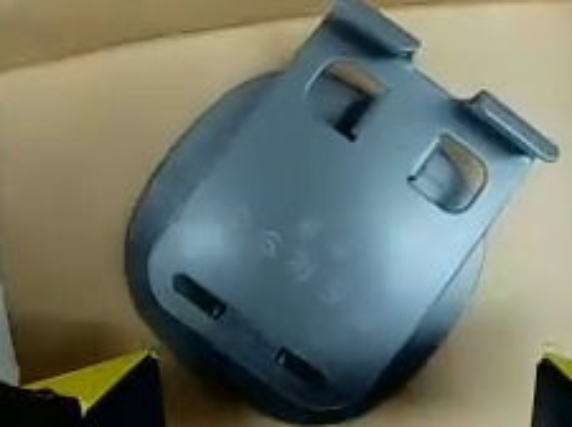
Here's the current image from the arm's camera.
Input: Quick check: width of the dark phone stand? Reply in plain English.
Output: 3 inches, roughly.
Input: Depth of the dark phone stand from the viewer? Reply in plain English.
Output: Estimated at 4 inches.
